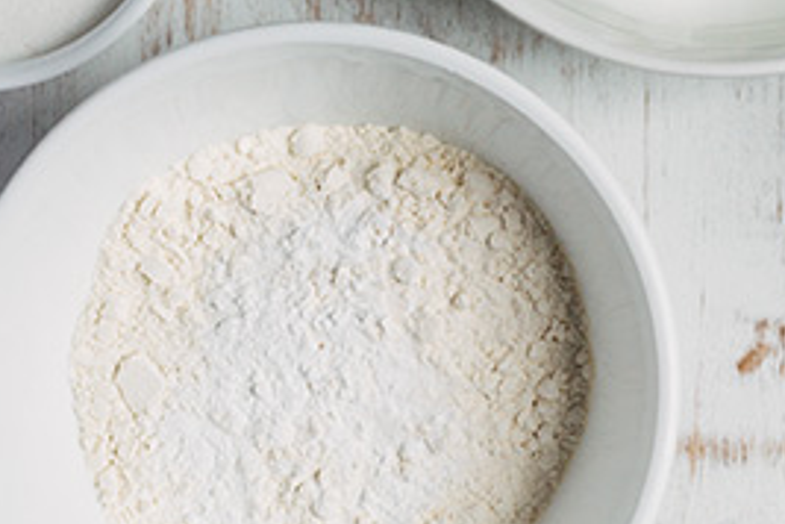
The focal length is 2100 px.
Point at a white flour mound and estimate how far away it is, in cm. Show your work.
Pixel: (327, 375)
Endpoints: (86, 440), (580, 304)
Span in the image = √((580 - 86)² + (440 - 304)²) = 512 px
Actual span ≈ 13.9 cm
Depth = focal length × actual span / span in the image = 2100 × 13.9 / 512 = 57.0 cm
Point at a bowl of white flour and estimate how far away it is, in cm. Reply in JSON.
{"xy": [313, 390], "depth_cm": 56.7}
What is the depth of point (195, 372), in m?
0.569
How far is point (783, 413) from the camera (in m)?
0.596
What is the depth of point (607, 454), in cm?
56.9
